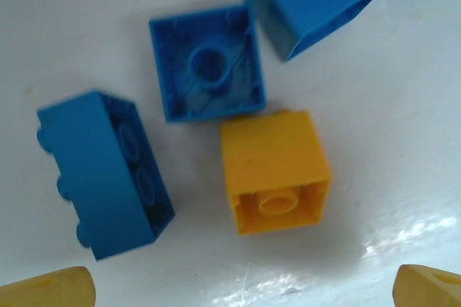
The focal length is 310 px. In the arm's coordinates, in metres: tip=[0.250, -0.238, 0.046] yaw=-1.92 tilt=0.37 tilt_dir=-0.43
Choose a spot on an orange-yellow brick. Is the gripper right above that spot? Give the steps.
Orange-yellow brick: at (275, 171)
Where the gripper would land: (240, 249)
Offset right in the image ≈ 0.010 m
Offset up in the image ≈ 0.034 m
Image right, in the arm's axes = (cos(yaw), sin(yaw)) = (cos(-1.92), sin(-1.92)) = (-0.342, -0.940)
Image up, in the arm's axes = (-sin(yaw), cos(yaw)) = (0.940, -0.342)
Move = offset right · image right + offset up · image up = 0.010 · (-0.342, -0.940) + 0.034 · (0.940, -0.342) = (0.029, -0.021) m
New position = tip + move = (0.250, -0.238) + (0.029, -0.021) = (0.279, -0.259) m
Distance to move = √(0.029² + (-0.021)²) = 0.036 m
Lined up (within 0.02 m)? 0.036 ≥ 0.02, so no
